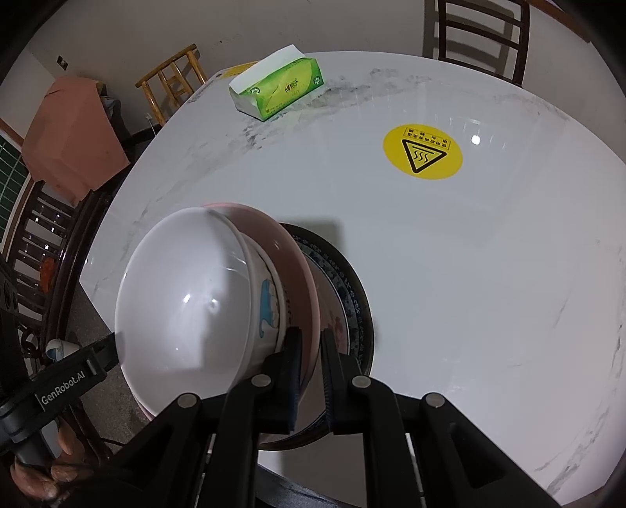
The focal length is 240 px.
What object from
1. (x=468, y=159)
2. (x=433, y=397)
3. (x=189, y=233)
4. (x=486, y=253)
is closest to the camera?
(x=433, y=397)

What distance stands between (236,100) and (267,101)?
0.252 feet

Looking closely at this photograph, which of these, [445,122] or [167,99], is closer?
[445,122]

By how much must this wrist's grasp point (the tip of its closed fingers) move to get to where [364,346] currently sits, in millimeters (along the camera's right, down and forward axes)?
(39, 18, 34)

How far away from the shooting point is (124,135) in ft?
5.43

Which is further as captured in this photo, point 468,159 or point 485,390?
point 468,159

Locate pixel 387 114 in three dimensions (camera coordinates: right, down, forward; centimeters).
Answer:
(10.6, -21.2, 26.4)

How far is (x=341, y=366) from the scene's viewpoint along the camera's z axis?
8.7 centimetres

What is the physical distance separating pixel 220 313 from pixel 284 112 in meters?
0.32

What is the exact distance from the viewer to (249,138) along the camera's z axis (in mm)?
315

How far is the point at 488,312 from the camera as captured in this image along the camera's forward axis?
0.542ft

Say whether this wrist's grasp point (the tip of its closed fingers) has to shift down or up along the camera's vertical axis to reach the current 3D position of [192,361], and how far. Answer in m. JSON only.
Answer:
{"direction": "down", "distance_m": 0.026}

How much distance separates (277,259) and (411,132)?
0.25 meters

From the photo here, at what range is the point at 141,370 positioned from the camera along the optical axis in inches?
4.62

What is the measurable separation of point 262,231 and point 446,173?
0.692 ft

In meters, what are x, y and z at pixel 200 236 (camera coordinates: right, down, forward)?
(-0.066, -0.021, 0.136)

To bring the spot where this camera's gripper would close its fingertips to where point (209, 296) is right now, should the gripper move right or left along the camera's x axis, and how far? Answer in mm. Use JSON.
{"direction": "left", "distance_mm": 70}

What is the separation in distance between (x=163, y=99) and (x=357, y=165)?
1.79 m

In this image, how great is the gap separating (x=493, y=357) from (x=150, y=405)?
25.3 cm

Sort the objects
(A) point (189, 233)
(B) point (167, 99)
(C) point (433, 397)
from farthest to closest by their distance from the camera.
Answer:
(B) point (167, 99), (A) point (189, 233), (C) point (433, 397)

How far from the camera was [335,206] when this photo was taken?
0.776 feet

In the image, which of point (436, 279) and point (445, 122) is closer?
point (436, 279)

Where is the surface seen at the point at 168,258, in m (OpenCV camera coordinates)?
(-0.094, -0.008, 0.141)

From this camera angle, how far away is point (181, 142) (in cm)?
38.0

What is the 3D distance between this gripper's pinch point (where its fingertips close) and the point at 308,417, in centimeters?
6.6

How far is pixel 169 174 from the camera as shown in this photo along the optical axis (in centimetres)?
34.8

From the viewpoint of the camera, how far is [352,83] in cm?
30.6
